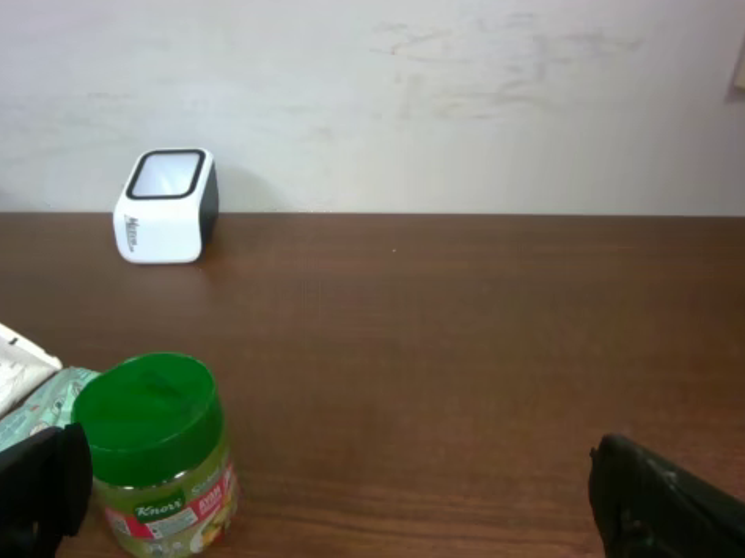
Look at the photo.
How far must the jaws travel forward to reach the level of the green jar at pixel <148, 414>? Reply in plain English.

The green jar at pixel <148, 414> lies ahead of the gripper tips, along the gripper axis, by 109 mm.

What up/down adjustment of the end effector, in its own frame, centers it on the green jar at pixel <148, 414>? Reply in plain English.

The up/down move of the end effector in its own frame that lines it up with the green jar at pixel <148, 414> is 81 mm down.

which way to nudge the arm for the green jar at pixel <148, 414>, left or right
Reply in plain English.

Relative to my fingers, the green jar at pixel <148, 414> is on my left.

